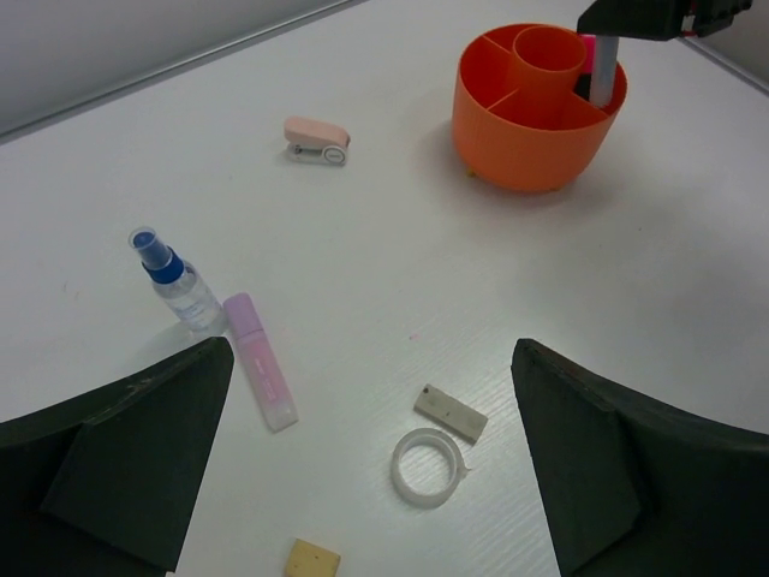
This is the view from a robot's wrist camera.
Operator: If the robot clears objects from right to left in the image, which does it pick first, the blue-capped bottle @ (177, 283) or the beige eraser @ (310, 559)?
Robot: the beige eraser
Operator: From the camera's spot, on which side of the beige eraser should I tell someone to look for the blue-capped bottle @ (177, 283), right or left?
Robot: left
